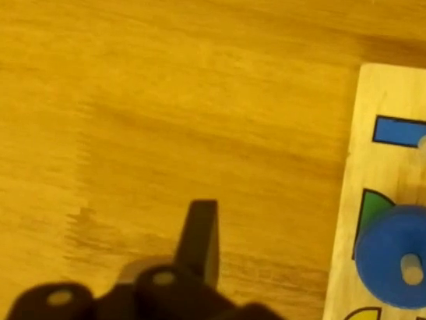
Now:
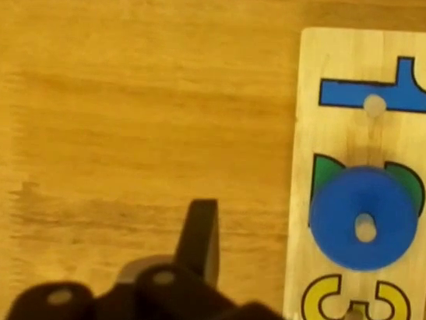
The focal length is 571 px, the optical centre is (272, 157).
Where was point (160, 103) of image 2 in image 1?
[226, 152]
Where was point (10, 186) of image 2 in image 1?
[68, 210]
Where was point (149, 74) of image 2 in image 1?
[219, 123]
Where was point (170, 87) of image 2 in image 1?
[238, 139]
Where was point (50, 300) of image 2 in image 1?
on the gripper
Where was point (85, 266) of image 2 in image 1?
hidden
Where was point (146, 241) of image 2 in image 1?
hidden
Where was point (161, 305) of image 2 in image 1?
on the gripper
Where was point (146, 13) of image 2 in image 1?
[224, 64]
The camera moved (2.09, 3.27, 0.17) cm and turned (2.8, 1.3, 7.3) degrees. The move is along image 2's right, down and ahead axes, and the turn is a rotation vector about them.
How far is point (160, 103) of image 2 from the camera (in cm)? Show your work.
Same point in image 1: (226, 152)
Lens distortion: small
Corrected for the turn = (226, 152) rotated by (-2.8, -1.3, -7.3) degrees = (214, 187)
Shift in y = 187 - 103 = 84 px
Pixels from centre = 187 - 157 = 30 px
Depth = (focal length · move down - pixels from centre · move ahead) / shift = (571 · 3.27 - 30 · 0.17) / 84 = (1867.17 - 5.1) / 84 = 1862.07 / 84 = 22.2 cm
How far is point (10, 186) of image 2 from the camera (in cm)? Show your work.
Same point in image 1: (68, 210)
Lens distortion: small
Corrected for the turn = (68, 210) rotated by (-2.8, -1.3, -7.3) degrees = (62, 266)
Shift in y = 266 - 186 = 80 px
Pixels from centre = 266 - 157 = 109 px
Depth = (focal length · move down - pixels from centre · move ahead) / shift = (571 · 3.27 - 109 · 0.17) / 80 = (1867.17 - 18.53) / 80 = 1848.64 / 80 = 23.1 cm
